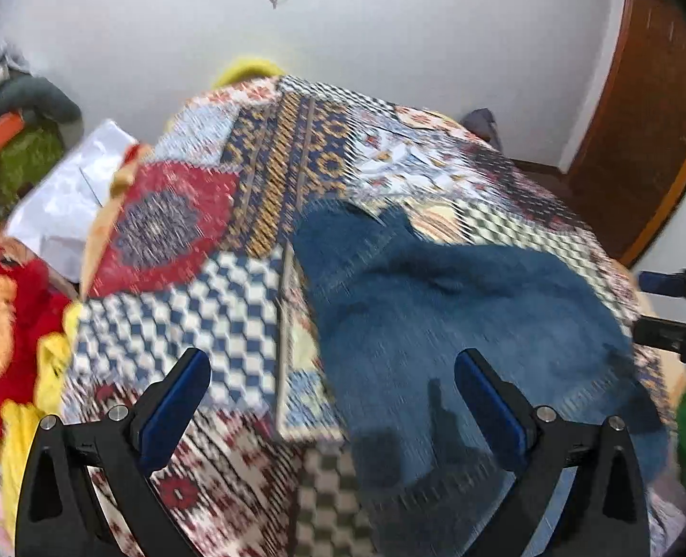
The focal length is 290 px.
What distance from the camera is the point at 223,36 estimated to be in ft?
2.63

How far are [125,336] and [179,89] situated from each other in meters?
1.25

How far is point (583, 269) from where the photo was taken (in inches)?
12.54

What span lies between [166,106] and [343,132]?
3.625 ft

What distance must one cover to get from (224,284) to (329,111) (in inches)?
13.76

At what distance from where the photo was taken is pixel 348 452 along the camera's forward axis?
18.4 centimetres

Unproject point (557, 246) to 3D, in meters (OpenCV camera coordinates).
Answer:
(0.309, -0.042, 0.337)

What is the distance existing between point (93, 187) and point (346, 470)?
2.231ft

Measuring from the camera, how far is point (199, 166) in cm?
34.9

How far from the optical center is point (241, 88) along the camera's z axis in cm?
44.8

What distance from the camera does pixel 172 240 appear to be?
306 millimetres

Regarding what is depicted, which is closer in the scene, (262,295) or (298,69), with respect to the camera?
(262,295)

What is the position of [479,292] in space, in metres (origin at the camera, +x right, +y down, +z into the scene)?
(0.084, 0.009, 0.167)

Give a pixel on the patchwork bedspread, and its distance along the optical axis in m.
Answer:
(236, 295), 0.241 m

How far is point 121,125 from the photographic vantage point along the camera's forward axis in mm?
943

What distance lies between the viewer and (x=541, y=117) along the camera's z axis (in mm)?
1357

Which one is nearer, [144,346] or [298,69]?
[144,346]

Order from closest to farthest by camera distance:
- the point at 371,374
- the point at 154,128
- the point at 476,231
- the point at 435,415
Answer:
the point at 435,415, the point at 371,374, the point at 476,231, the point at 154,128
